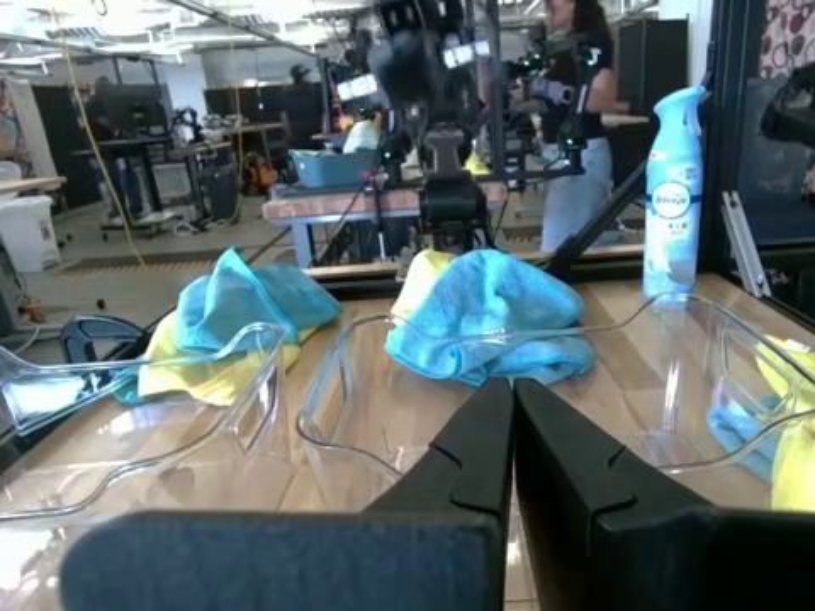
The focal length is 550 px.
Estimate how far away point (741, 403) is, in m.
0.405
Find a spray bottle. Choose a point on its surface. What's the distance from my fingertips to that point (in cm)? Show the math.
Where the fingertips would meet: at (517, 406), depth ≈ 11.0 cm
Spray bottle: at (674, 167), depth ≈ 59.7 cm
Forward = object depth − fingertip depth = 59.7 − 11.0 = 48.7 cm
Right of the fingertips ≈ 21.7 cm
Down from the fingertips ≈ -17.5 cm
Total distance = √(forward² + right² + down²) = √(48.7² + 21.7² + (-17.5)²) = 56.1 cm
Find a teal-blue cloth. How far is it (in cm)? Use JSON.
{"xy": [493, 296], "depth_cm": 57.0}
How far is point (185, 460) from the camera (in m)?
0.422
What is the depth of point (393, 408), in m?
0.475
